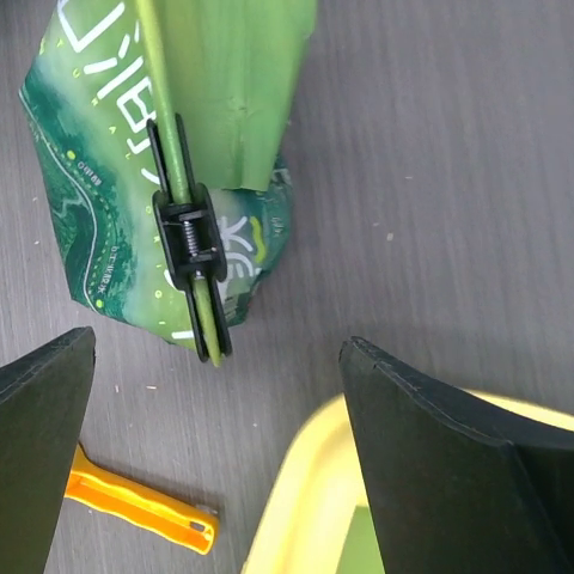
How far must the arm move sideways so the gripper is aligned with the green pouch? right by 5 mm
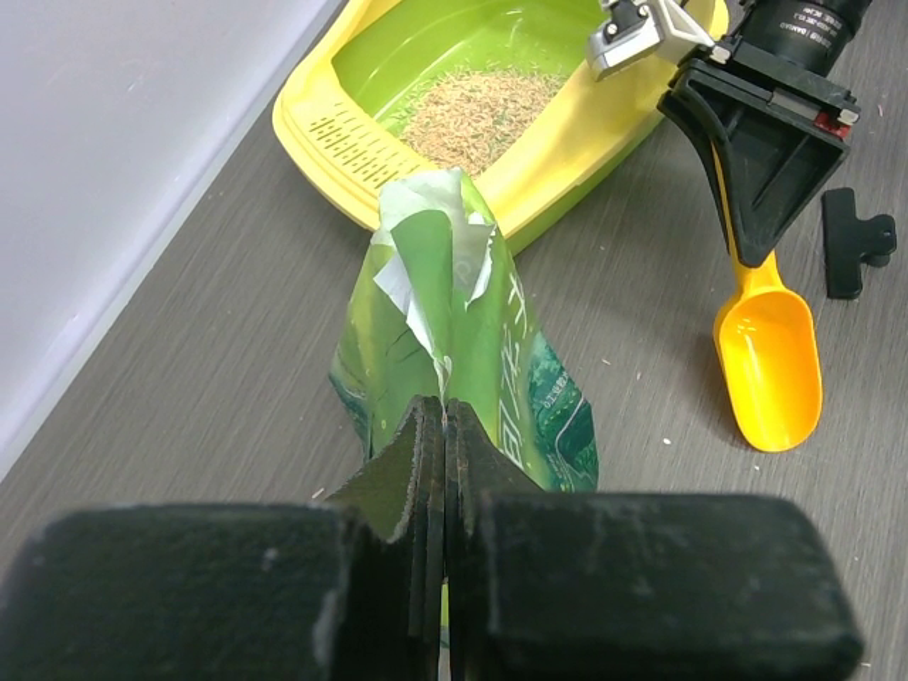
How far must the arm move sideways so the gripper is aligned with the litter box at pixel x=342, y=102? left by 91 mm
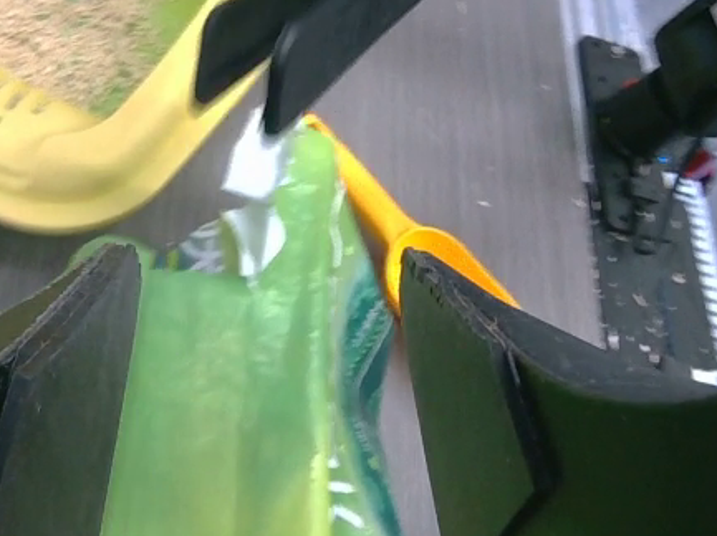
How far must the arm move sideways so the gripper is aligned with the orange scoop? right by 76 mm
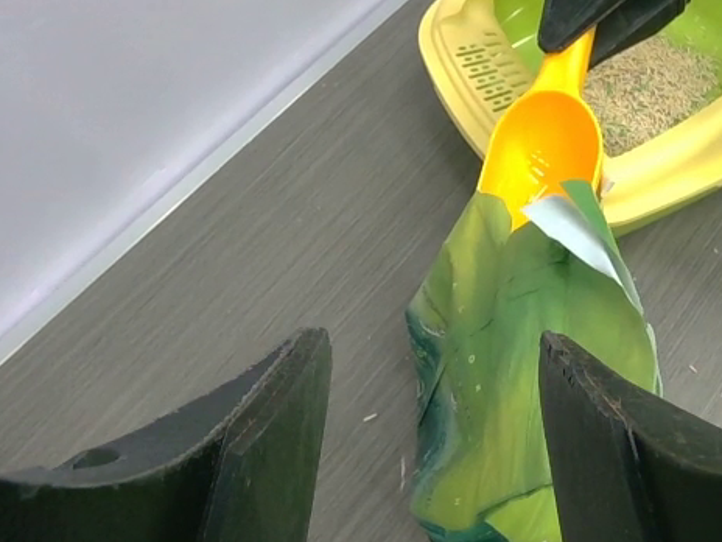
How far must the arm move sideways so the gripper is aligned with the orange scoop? right by 57 mm
